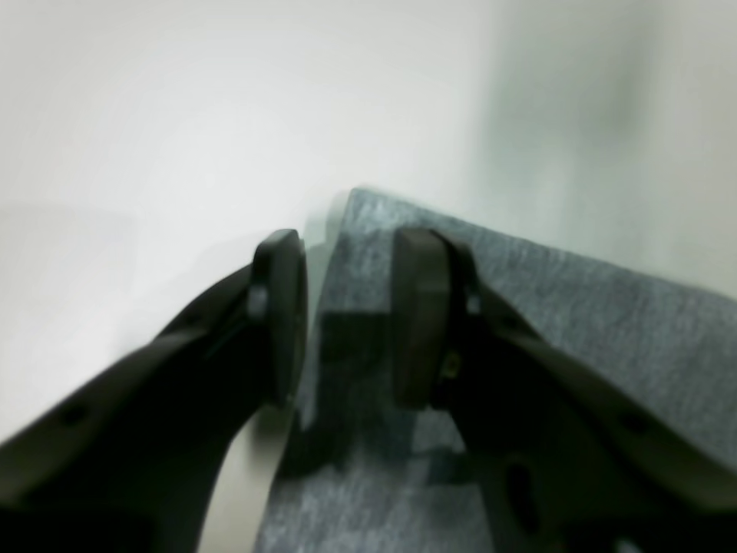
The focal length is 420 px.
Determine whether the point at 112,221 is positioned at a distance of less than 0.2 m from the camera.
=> yes
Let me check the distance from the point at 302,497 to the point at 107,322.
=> 0.079 m
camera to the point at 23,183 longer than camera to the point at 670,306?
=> no
